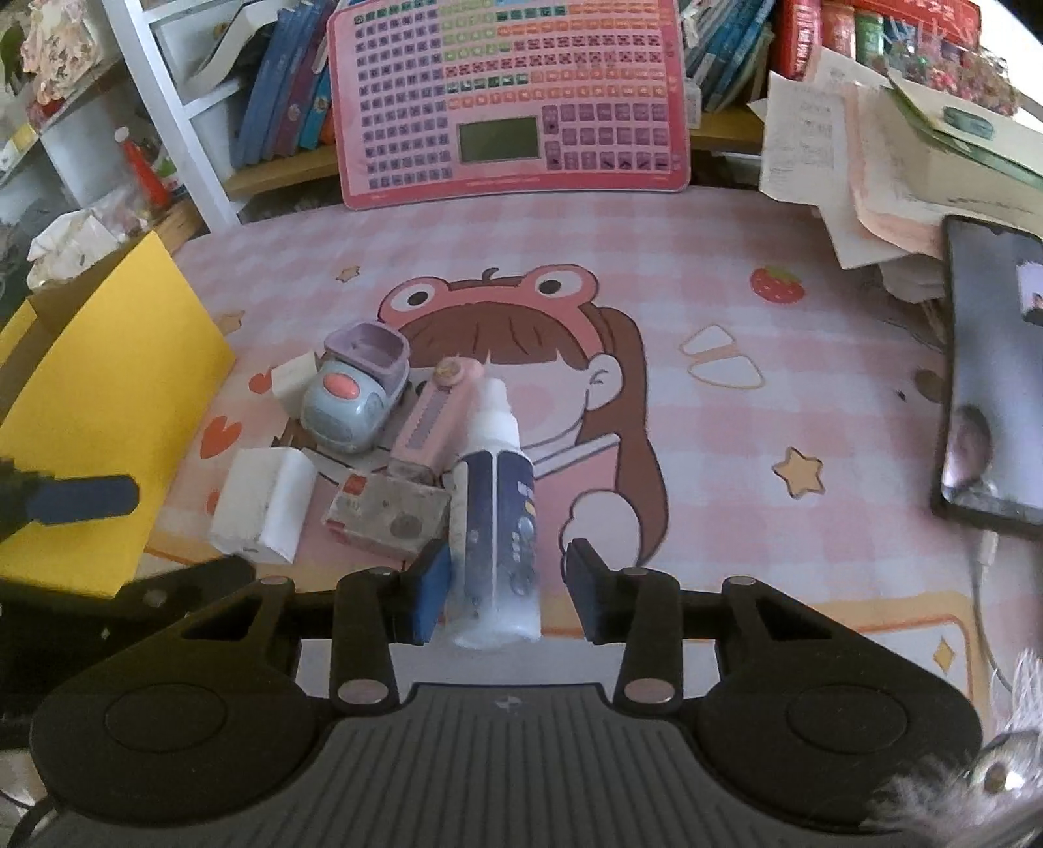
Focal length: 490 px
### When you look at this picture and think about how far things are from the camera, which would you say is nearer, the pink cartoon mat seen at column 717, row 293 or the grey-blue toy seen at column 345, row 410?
The grey-blue toy is closer to the camera.

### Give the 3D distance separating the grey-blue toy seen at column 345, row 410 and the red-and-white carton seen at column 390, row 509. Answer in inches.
Best guess: 1.9 inches.

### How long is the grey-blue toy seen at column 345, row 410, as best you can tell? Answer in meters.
0.065 meters, roughly.

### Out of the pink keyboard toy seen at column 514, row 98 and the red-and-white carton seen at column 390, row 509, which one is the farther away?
The pink keyboard toy is the more distant one.

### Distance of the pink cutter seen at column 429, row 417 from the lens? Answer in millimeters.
The camera is 225 millimeters from the pink cutter seen at column 429, row 417.

